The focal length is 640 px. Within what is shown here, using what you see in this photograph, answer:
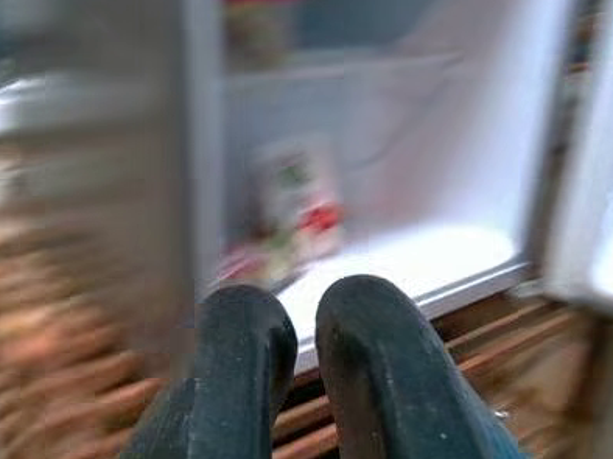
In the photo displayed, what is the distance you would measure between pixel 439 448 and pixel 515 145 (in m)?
0.59

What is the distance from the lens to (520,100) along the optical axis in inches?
23.77

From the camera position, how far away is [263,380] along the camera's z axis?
0.243 ft

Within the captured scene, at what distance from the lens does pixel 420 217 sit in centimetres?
71.3

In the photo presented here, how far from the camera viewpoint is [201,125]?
0.38 metres

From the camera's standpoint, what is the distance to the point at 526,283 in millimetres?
643

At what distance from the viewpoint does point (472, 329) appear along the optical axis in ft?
2.04

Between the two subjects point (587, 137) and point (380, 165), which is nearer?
point (587, 137)

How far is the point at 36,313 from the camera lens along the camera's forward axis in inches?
22.48

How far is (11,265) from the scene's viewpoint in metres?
0.69

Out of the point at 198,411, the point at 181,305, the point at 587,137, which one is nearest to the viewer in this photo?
the point at 198,411

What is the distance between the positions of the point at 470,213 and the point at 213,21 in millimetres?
396

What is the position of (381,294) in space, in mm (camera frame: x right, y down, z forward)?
(10, 9, 88)

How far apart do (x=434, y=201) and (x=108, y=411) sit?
0.41 meters

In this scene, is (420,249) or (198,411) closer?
(198,411)

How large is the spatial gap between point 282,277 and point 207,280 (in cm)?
14.1

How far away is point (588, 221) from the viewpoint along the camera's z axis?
1.902ft

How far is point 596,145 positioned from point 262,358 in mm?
551

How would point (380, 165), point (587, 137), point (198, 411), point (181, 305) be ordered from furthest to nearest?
1. point (380, 165)
2. point (587, 137)
3. point (181, 305)
4. point (198, 411)

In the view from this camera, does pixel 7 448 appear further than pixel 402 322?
Yes

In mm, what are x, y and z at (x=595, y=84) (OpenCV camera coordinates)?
(239, -120, 553)

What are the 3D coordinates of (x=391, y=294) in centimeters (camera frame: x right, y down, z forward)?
(1.2, 0.9, 8.8)

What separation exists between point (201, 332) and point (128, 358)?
0.45m
